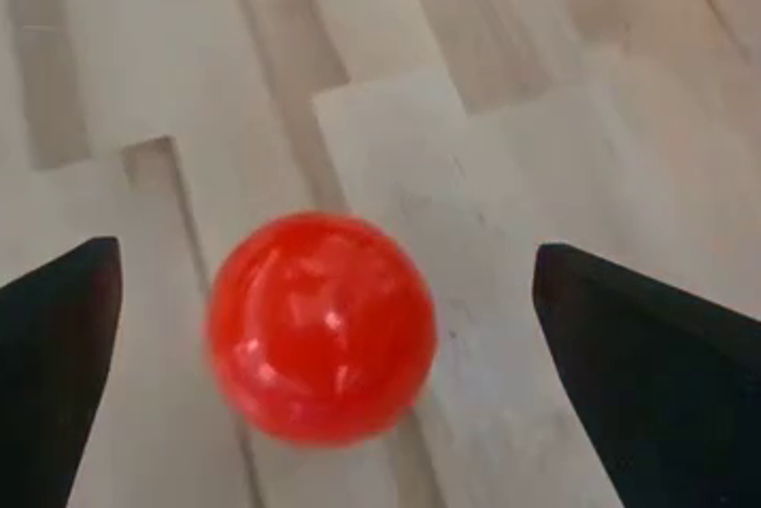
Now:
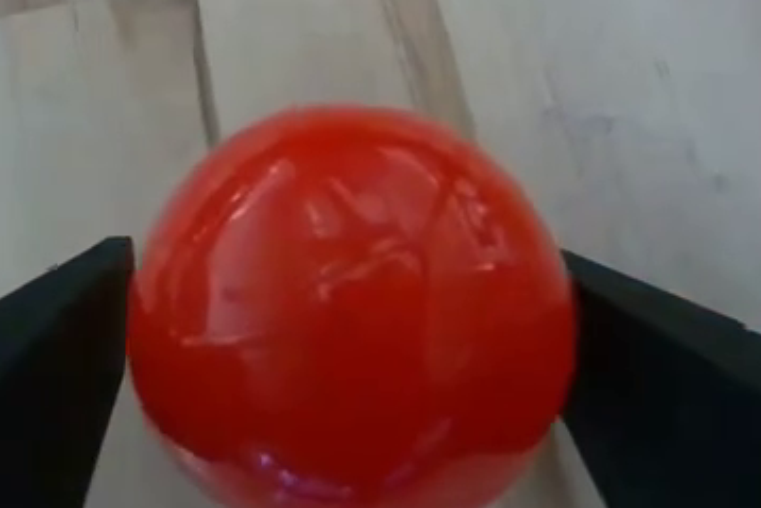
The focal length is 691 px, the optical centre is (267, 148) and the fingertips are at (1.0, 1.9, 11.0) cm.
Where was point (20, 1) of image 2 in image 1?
[61, 157]
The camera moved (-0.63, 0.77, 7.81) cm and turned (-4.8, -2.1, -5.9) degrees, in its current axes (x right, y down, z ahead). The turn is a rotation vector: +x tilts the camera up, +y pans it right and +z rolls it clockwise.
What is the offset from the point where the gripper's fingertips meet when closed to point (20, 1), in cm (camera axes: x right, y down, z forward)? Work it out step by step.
In image 1: (61, 157)
Lens distortion: small
Corrected for the turn = (61, 157) rotated by (4.8, 2.1, 5.9) degrees = (91, 80)
Parallax in y = 80 - 1 = 79 px
Pixels from centre = 80 - 148 = -68 px
Depth = (focal length · move down - pixels from centre · move ahead) / parallax = (691 · 0.77 - (-68) · 7.81) / 79 = (532.07 - (-531.08)) / 79 = 1063.15 / 79 = 13.5 cm
Right of the camera = (x - centre x) · depth / focal length = (20 - 267) · 13.5 / 691 = -4.8 cm
Down from the camera = (y - centre y) · depth / focal length = (1 - 148) · 13.5 / 691 = -2.9 cm
From the fingertips = (right, down, depth) - fingertips = (-4.8, -2.9, 13.5) - (1.0, 1.9, 11.0) = (-5.8, -4.8, 2.5) cm
Would closing now pinch that exact spot? no
